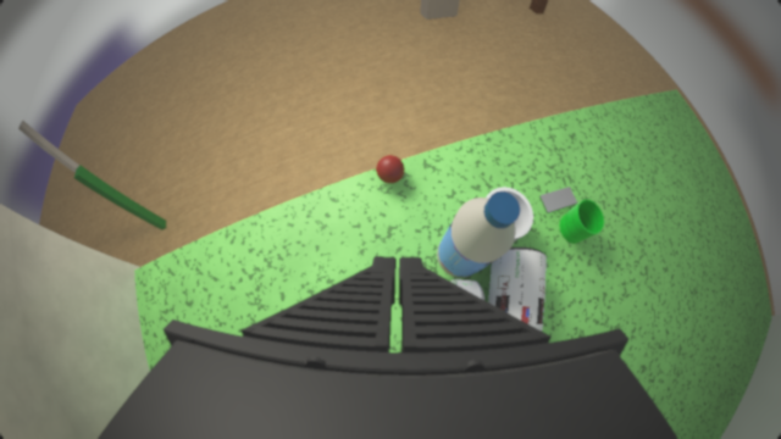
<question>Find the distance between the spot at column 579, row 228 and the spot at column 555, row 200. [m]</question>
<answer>About 0.076 m</answer>
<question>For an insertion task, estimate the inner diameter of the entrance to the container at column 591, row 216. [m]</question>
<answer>About 0.052 m</answer>
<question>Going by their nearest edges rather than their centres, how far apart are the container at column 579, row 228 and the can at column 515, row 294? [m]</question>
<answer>About 0.080 m</answer>
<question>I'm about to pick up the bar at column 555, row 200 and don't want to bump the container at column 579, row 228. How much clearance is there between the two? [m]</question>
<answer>About 0.012 m</answer>
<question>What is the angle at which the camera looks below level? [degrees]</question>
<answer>About 69 deg</answer>
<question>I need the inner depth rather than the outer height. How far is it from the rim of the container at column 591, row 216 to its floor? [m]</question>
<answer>About 0.049 m</answer>
